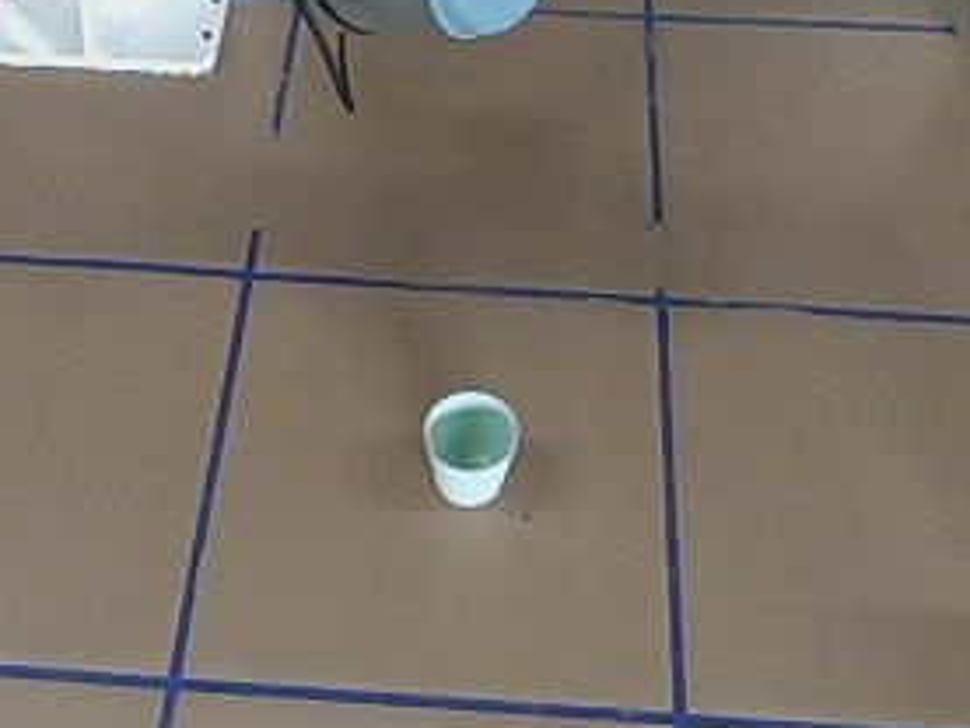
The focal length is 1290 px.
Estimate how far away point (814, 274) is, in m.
1.255
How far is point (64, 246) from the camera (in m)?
1.270
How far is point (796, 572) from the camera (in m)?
1.080
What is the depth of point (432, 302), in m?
1.232
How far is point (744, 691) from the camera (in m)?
1.018
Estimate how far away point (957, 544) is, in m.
1.092
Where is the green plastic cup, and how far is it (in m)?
(470, 435), 1.122 m
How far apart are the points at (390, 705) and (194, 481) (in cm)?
26.2
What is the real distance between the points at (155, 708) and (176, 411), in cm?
27.0
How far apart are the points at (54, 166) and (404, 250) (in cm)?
37.9
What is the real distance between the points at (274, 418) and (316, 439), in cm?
4.5
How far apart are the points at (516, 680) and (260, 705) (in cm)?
20.2
